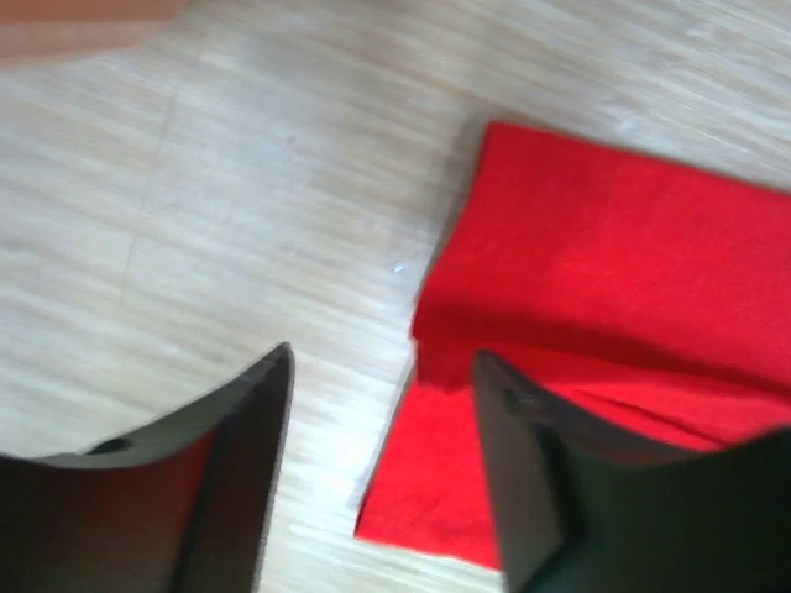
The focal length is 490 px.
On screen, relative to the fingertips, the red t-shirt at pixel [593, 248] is higher.
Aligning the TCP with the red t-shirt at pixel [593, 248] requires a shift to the right.
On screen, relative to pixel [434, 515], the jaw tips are higher.
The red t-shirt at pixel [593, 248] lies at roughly 0.19 meters from the camera.
